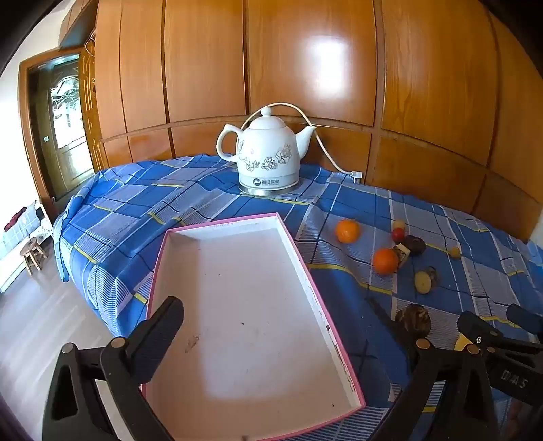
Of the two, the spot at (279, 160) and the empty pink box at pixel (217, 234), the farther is the spot at (279, 160).
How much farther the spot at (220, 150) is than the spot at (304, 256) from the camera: 164 millimetres.
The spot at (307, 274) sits 231 millimetres from the camera.
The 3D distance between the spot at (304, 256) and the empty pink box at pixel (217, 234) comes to 141 millimetres.
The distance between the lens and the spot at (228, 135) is 635 millimetres.
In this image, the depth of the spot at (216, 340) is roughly 193 millimetres.
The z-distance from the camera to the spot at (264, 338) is 196 millimetres.
